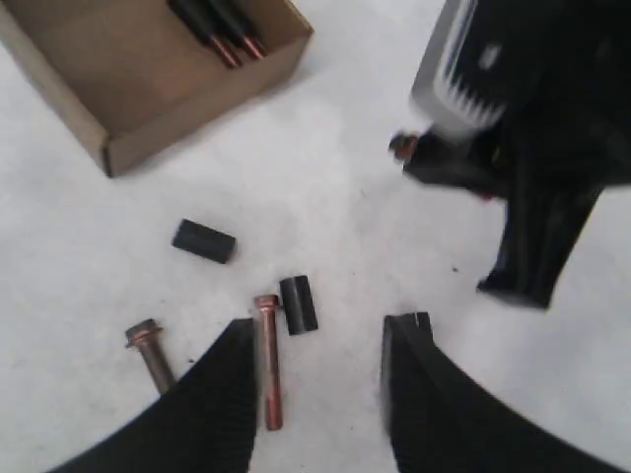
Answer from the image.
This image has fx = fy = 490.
What depth would a depth sensor at the camera report for the surface at [184, 55] in cm? Digits only.
Answer: 29.6
Need depth of the black sleeve at [298, 304] from the camera. Report lengths in cm. Digits only.
Answer: 26.2
Measure how much further back the surface at [583, 318] is relative to the surface at [95, 160]. Report lengths in cm. Digits only.
Answer: 7.7
nearer the camera? the surface at [239, 298] or the surface at [66, 371]
Answer: surface at [66, 371]
Check whether the surface at [240, 57] lies at a greater depth than the surface at [29, 452].
Answer: Yes
In the actual world, the black sleeve at [298, 304] is how far from the surface at [240, 57] in cm? Digits only.
Answer: 15.8
how far is it the surface at [66, 371] to the surface at [95, 160]
Report lengths in cm. Digits only.
Answer: 10.7
How far are the surface at [239, 298] and the surface at [184, 55] from each other in cm? Digits only.
Answer: 15.0
